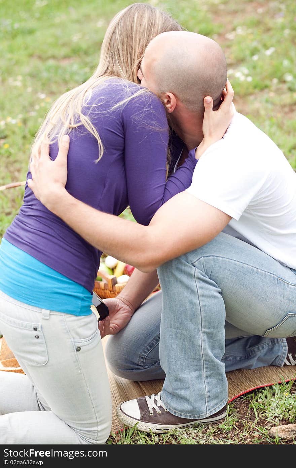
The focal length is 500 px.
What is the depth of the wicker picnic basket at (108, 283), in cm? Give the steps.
Edges: (97, 272), (125, 284)
True span ≈ 16.8 cm
Apparent span = √((125 − 97)² + (284 − 272)²) = 30 px
Distance from the camera = focal length × true span / apparent span = 500 × 16.8 / 30 = 280.0 cm
